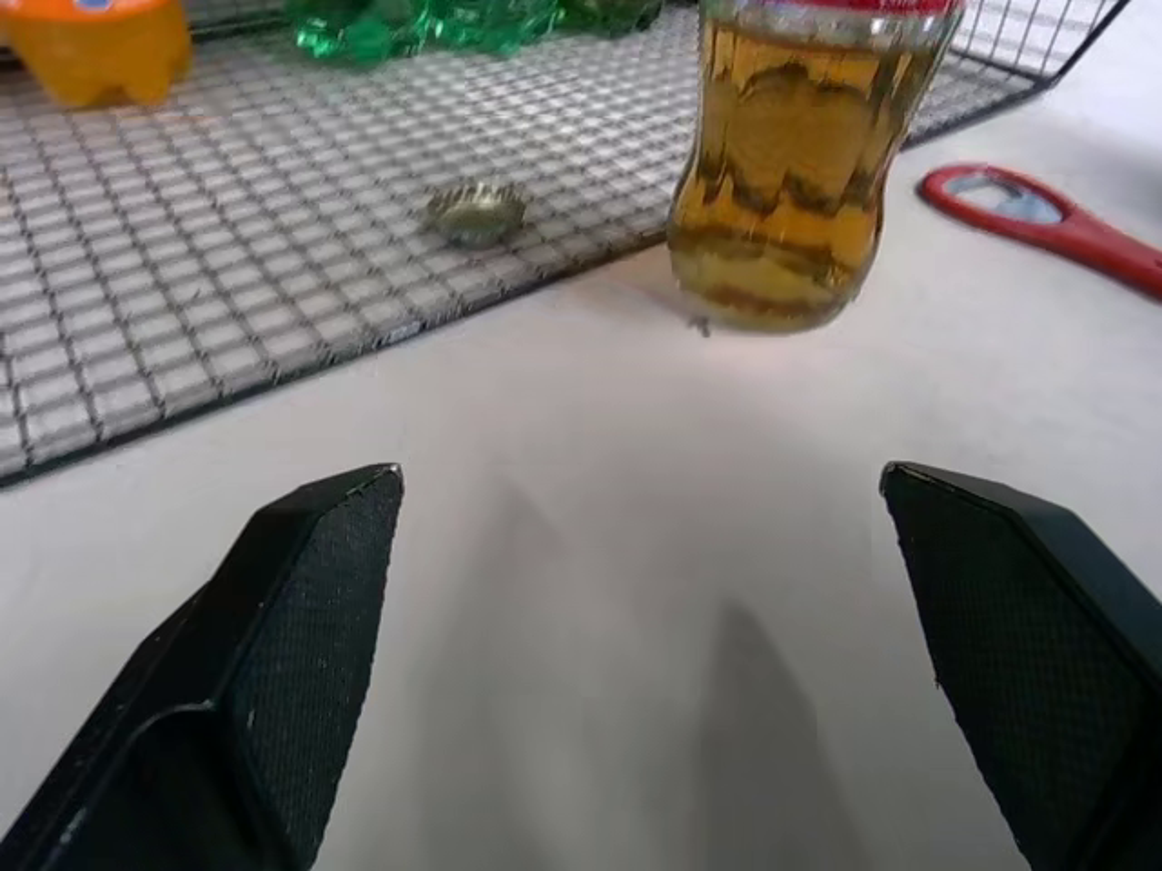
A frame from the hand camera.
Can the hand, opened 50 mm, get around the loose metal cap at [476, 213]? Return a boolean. True
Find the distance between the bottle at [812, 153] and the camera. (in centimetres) It's roughly 16.0 cm from the lens.
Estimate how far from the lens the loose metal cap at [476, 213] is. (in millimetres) The loose metal cap at [476, 213] sits about 202 mm away.
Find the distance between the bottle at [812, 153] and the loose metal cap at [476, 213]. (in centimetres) 9.2 cm or so.
